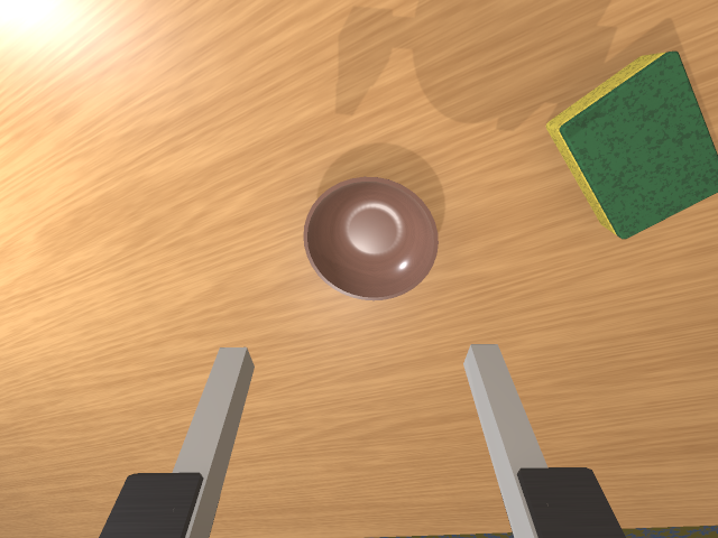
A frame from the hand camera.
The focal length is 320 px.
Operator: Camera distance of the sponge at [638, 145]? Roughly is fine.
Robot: 181 mm
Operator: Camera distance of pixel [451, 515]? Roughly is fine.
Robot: 458 mm
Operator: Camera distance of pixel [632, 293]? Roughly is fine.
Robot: 255 mm
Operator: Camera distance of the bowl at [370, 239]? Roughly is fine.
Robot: 257 mm
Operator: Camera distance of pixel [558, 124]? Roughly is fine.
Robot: 189 mm
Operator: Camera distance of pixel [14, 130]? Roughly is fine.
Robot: 256 mm
